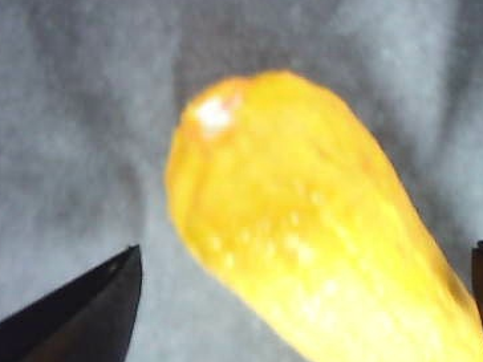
Question: Calculate the tool-frame translation, excluding approach, that aligns the gripper with the yellow vegetable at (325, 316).
Answer: right 3 mm, down 2 mm

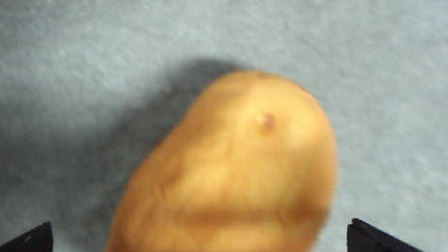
Question: Calculate the tool-frame translation, excluding approach, that aligns the gripper with the potato.
Answer: right 6 mm, up 14 mm

